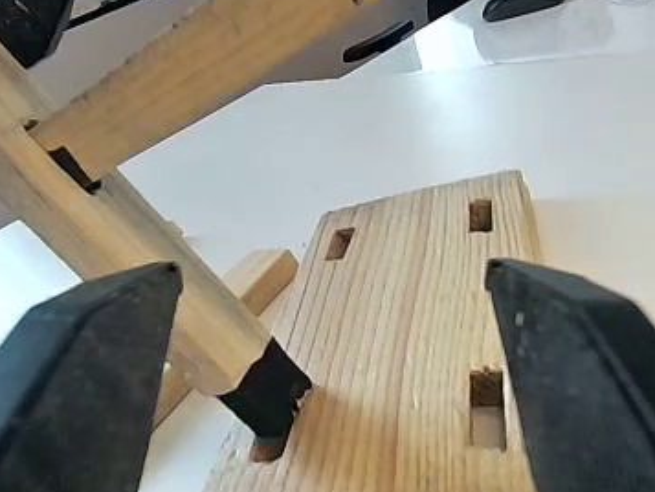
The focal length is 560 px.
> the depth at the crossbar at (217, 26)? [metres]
0.142 metres from the camera.
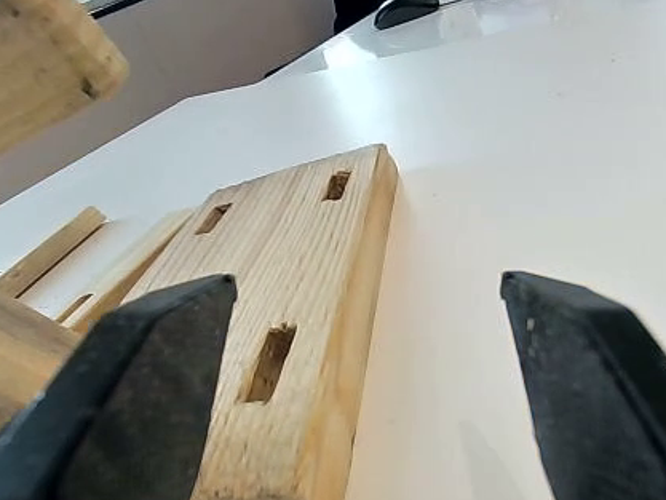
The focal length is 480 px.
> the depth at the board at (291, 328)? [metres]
0.182 metres from the camera.
